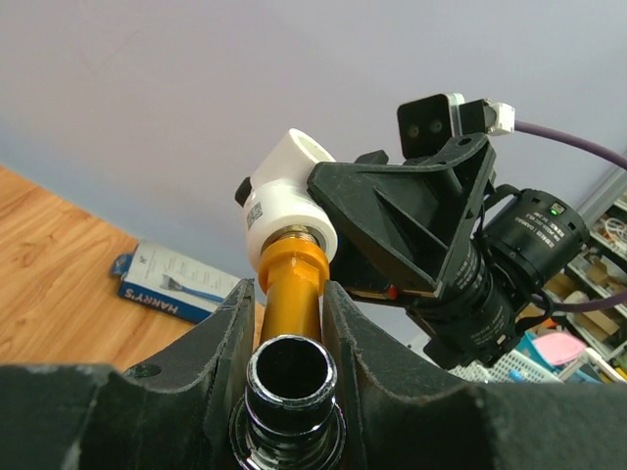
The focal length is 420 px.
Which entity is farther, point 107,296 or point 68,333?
point 107,296

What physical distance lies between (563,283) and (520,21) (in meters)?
4.45

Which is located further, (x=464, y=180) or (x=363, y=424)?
(x=464, y=180)

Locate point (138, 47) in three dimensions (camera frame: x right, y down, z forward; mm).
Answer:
(-271, -290, 641)

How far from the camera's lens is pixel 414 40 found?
638mm

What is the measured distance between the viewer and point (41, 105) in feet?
2.22

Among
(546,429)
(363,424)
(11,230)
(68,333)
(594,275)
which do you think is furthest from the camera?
(594,275)

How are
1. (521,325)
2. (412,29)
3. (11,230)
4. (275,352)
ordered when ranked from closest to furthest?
(275,352) < (521,325) < (11,230) < (412,29)

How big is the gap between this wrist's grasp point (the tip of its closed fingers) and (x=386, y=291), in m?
0.09

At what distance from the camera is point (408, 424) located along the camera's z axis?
0.163ft

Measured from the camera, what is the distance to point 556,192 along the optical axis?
0.73 m

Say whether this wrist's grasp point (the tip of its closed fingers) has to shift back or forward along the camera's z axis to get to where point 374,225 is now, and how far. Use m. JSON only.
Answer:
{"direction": "forward", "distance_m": 0.043}

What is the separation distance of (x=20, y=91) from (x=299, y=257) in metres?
0.74

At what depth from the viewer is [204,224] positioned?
0.76m

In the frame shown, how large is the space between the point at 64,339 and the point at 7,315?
0.07 m

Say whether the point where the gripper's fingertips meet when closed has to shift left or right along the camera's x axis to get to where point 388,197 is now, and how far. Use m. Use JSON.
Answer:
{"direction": "right", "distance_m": 0.044}

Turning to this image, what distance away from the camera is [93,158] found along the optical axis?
713mm

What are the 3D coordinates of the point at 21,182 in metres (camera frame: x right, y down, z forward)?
(-0.466, -0.084, 0.647)

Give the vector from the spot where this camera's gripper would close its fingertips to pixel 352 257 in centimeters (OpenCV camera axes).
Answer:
(3.1, -0.6, 9.8)

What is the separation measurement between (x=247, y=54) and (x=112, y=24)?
0.21 m

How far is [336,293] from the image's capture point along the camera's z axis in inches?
5.20

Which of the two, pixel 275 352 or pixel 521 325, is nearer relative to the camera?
pixel 275 352

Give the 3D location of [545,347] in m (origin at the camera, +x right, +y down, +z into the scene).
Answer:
(1.880, 0.914, 3.506)

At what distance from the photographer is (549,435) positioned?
0.106 feet

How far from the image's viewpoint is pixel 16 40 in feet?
2.08

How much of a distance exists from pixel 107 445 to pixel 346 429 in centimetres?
6.6

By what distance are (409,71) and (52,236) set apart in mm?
586
